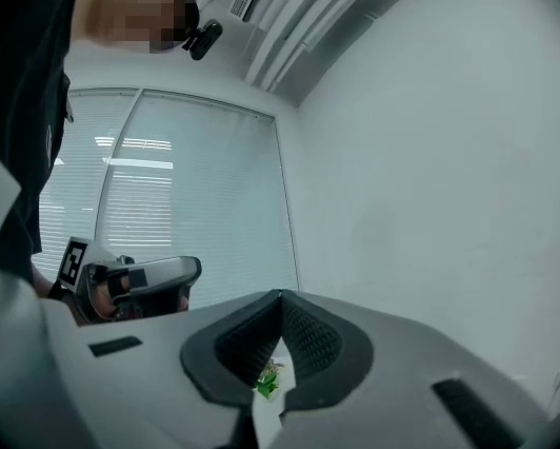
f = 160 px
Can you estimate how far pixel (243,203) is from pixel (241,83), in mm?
1156
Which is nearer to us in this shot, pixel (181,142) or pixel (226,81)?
pixel (181,142)
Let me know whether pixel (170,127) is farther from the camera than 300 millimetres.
Yes
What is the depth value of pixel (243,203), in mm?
914
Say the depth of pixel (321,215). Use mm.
1139
